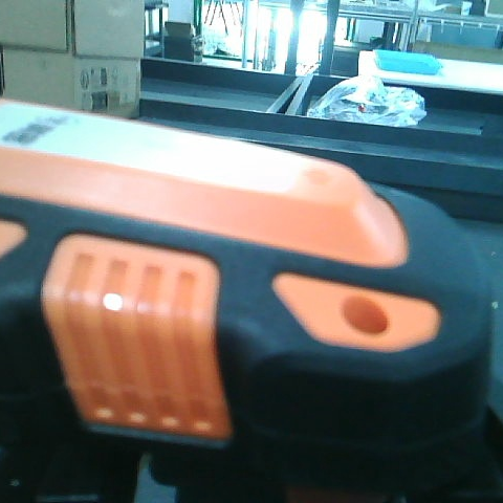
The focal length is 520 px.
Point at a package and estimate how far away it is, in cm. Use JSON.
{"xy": [362, 99], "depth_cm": 144.3}
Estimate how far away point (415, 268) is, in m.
0.069
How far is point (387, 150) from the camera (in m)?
0.952
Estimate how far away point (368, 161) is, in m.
0.729
